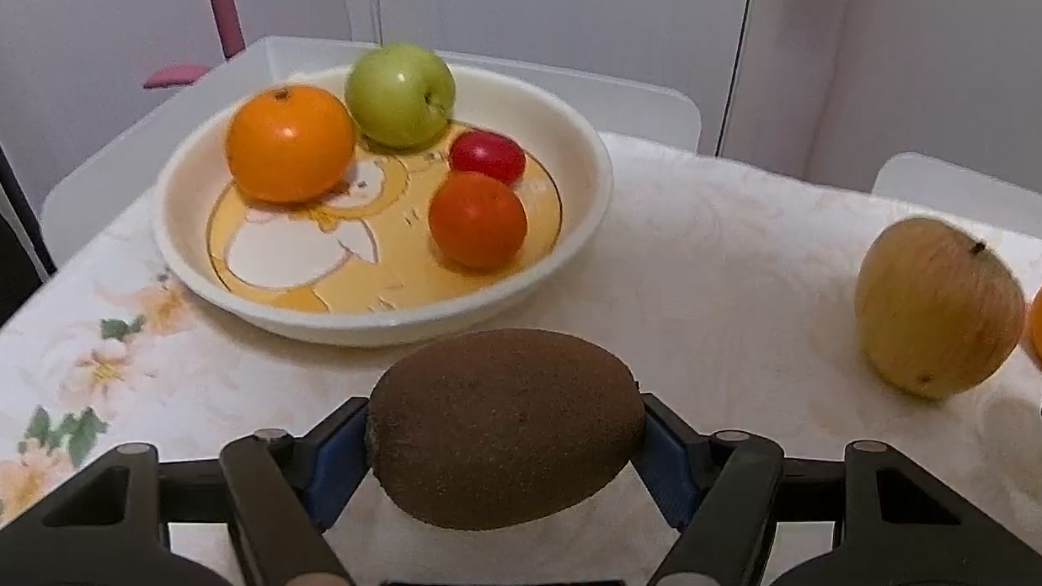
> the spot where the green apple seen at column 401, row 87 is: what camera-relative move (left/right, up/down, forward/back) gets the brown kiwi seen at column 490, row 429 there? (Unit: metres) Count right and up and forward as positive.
-0.048, 0.120, 0.173
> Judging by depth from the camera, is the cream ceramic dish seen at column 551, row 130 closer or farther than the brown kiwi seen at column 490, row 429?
farther
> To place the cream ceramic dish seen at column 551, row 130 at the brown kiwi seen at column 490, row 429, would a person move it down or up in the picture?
down
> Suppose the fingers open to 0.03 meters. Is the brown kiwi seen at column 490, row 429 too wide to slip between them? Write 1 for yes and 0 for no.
1
